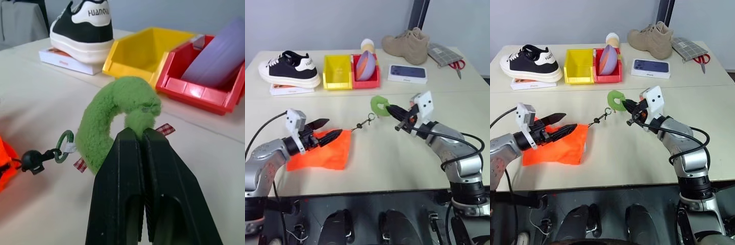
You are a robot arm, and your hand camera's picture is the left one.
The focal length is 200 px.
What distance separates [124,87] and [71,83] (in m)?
0.323

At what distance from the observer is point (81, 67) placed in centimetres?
44.7

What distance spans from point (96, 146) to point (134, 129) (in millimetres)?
23

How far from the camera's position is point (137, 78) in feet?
0.376

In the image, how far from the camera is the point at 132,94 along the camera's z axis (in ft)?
0.359

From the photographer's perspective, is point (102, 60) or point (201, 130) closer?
point (201, 130)

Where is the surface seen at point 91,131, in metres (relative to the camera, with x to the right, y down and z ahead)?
(-0.016, 0.005, 0.110)

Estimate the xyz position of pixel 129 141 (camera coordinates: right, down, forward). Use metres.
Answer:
(0.003, 0.008, 0.082)

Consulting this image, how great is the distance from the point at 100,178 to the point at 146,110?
0.153 feet

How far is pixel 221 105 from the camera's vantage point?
28.7cm

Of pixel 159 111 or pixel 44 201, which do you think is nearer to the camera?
pixel 159 111

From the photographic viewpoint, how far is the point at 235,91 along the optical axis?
11.14 inches

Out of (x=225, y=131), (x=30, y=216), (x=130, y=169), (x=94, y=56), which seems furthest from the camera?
(x=94, y=56)

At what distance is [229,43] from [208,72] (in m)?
0.047

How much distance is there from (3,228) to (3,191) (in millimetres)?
40

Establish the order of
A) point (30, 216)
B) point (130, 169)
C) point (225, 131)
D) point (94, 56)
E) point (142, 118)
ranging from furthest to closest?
point (94, 56), point (225, 131), point (30, 216), point (142, 118), point (130, 169)

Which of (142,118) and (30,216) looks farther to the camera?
(30,216)

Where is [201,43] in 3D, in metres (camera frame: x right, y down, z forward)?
(0.163, -0.162, 0.415)

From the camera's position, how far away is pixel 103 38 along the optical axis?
0.404 metres

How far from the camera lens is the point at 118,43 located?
0.393m

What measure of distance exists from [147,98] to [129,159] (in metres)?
0.043

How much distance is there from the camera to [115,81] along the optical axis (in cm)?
12.0

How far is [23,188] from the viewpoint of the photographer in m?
0.208
